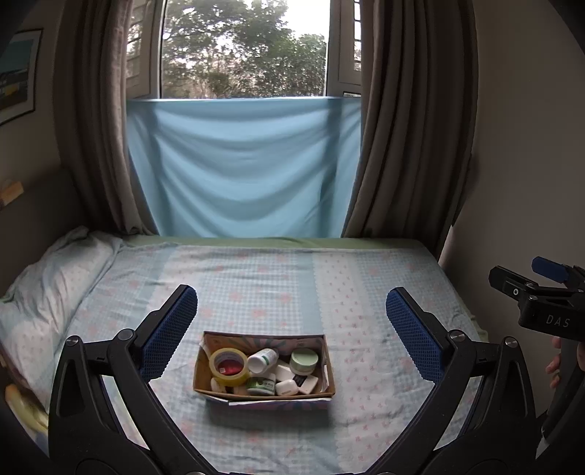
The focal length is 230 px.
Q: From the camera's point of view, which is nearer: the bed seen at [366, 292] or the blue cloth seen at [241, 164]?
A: the bed
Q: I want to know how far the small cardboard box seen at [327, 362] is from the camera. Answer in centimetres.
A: 47.2 cm
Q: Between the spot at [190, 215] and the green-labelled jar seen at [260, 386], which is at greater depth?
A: the spot at [190, 215]
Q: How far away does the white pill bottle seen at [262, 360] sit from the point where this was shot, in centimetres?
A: 44.5 cm
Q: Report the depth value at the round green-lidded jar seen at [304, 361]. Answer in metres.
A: 0.514 m
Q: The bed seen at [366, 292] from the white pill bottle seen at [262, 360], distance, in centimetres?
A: 49.0 cm
